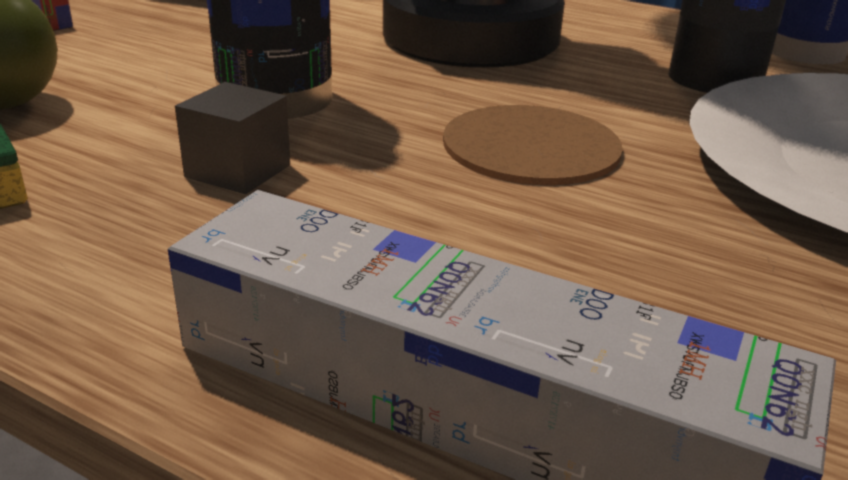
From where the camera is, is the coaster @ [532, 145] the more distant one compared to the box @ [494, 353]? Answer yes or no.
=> Yes.
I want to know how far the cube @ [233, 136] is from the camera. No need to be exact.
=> Approximately 359 mm.
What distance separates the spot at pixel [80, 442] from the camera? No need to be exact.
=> Approximately 252 mm.
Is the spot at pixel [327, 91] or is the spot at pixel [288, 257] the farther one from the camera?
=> The spot at pixel [327, 91].
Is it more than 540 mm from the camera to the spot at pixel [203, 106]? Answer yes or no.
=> No.
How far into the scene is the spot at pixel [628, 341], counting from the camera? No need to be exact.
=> Approximately 221 mm.
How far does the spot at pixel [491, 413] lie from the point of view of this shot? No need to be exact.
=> Approximately 222 mm.
